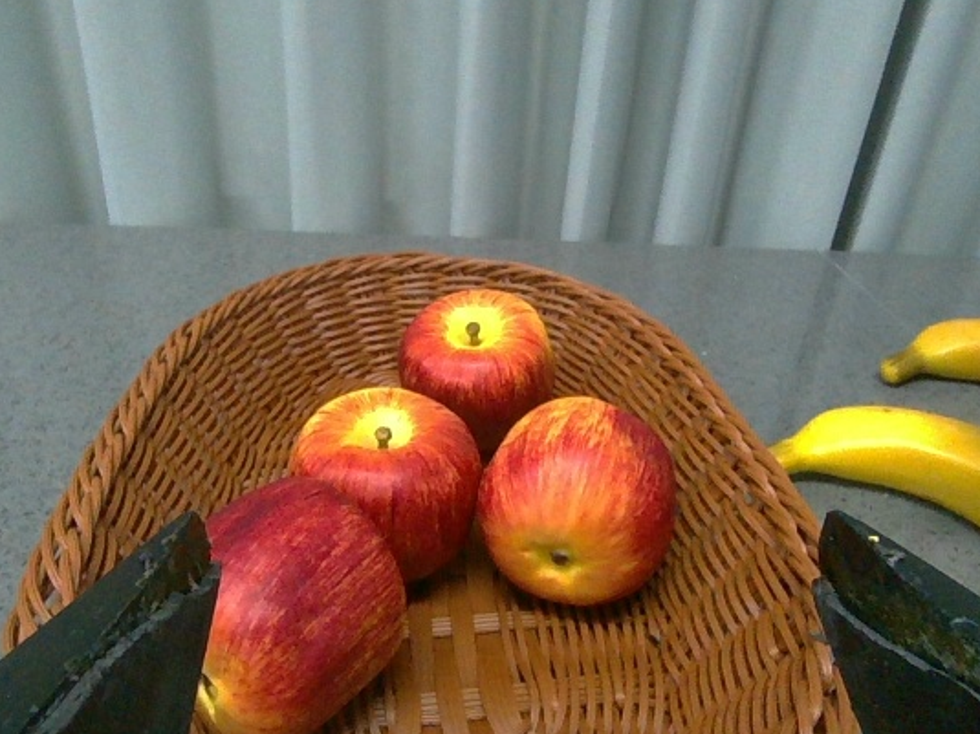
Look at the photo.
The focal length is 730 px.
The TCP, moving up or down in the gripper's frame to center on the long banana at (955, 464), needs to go 130 mm down.
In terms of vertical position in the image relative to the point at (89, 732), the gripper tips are further up.
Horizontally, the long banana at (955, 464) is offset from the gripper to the right.
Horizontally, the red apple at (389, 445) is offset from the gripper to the left.
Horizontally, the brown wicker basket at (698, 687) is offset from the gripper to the right.
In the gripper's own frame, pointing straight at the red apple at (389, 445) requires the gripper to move down.
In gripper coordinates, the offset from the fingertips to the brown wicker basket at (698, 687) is 72 mm right, 128 mm down and 68 mm forward.
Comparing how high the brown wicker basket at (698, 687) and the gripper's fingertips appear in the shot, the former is lower.
